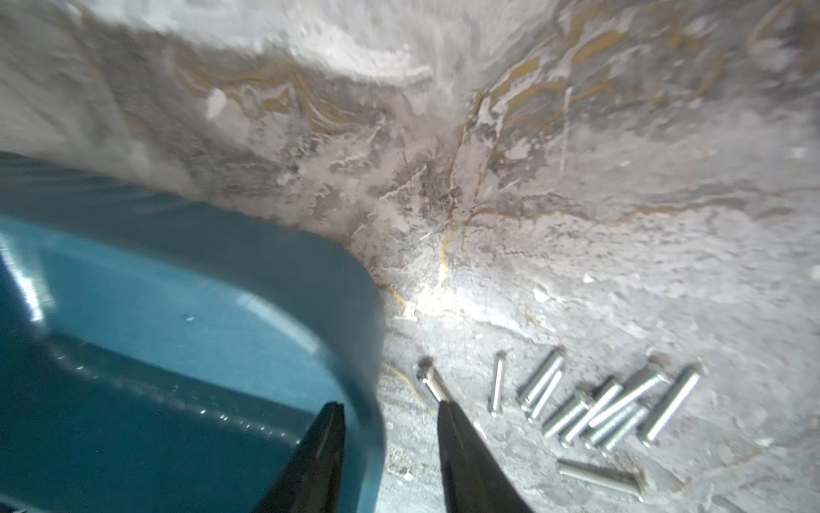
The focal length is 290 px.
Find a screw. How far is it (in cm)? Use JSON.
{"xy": [687, 380], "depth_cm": 12.9}
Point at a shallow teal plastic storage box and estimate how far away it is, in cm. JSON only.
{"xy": [149, 364], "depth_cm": 18.5}
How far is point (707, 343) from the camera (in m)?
0.123
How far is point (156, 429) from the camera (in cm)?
17.8
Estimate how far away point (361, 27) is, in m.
0.100
